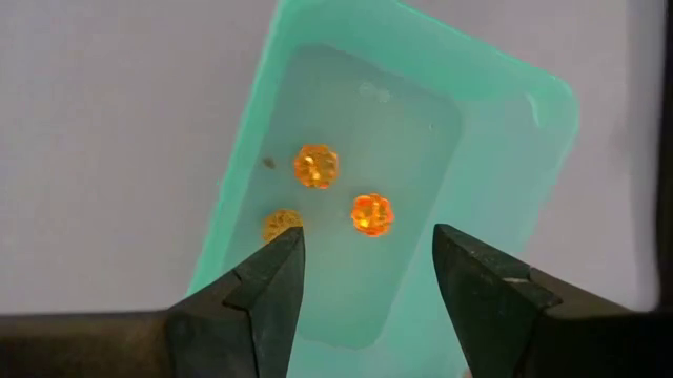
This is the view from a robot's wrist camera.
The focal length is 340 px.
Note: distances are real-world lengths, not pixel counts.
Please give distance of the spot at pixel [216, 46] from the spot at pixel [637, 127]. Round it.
10 in.

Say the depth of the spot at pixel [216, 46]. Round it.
7 in.

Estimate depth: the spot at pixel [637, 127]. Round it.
9 in.

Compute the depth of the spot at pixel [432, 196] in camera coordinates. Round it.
8 in.

